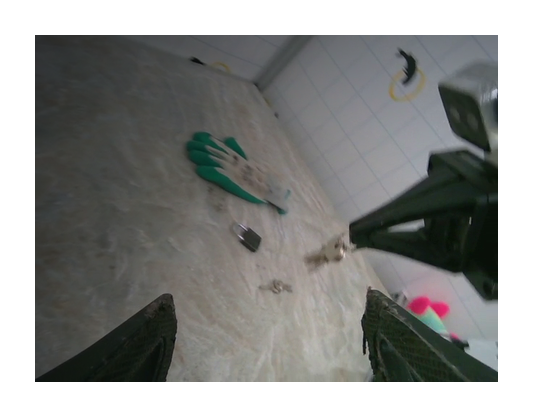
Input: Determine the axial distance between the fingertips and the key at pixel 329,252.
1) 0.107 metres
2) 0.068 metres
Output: 1
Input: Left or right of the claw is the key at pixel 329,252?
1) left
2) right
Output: 2
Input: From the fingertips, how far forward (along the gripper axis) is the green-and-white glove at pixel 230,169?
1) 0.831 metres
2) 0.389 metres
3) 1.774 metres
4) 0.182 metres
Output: 2
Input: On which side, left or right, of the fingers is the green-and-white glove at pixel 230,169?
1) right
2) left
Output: 2
